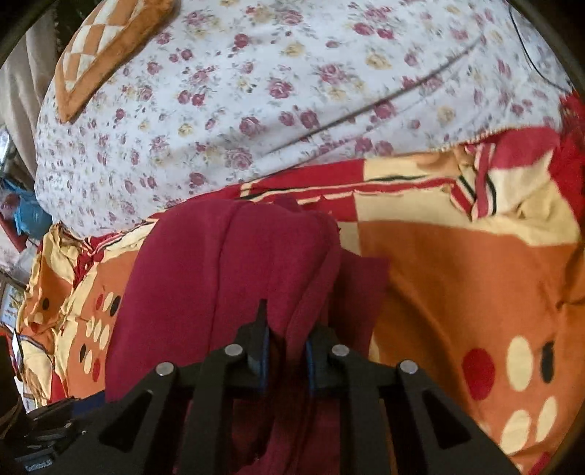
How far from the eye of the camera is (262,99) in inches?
8.56

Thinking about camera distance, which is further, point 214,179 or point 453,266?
point 214,179

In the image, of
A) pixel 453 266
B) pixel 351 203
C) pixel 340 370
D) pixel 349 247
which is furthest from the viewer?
pixel 351 203

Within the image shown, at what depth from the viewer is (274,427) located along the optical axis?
0.084 meters

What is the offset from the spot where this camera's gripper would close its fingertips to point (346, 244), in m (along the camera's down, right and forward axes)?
(-0.041, 0.051, 0.051)

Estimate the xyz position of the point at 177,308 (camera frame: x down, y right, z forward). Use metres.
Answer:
(0.037, -0.066, 0.125)

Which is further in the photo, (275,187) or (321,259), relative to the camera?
(275,187)

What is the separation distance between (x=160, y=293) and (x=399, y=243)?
0.180 metres

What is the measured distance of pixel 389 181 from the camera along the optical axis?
20.7 cm

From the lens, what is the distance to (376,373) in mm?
67

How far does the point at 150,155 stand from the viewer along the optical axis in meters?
0.282

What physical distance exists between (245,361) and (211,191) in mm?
276

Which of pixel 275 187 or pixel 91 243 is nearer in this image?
pixel 275 187

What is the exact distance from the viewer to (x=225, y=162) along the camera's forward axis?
0.270m

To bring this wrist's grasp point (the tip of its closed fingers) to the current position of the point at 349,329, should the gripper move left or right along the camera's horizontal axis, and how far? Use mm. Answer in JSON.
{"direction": "right", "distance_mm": 35}

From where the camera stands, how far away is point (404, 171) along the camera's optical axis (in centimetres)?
20.4

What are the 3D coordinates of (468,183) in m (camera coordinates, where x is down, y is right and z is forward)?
(-0.064, 0.179, 0.155)

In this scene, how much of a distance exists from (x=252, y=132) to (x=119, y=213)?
337mm

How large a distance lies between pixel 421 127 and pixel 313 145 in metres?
0.134

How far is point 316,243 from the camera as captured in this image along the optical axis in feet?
0.349

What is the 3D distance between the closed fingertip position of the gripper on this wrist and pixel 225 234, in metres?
0.061

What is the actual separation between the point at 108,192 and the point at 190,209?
33.1 centimetres

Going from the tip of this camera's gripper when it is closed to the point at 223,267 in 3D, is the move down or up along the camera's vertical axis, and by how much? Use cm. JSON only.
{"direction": "up", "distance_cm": 2.6}

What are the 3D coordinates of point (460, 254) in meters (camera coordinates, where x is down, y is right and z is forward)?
(0.004, 0.137, 0.133)

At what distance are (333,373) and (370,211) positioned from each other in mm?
162

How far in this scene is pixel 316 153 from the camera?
0.794 ft

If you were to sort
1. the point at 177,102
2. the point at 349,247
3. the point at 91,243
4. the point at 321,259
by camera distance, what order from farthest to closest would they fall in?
the point at 91,243 > the point at 177,102 > the point at 349,247 > the point at 321,259
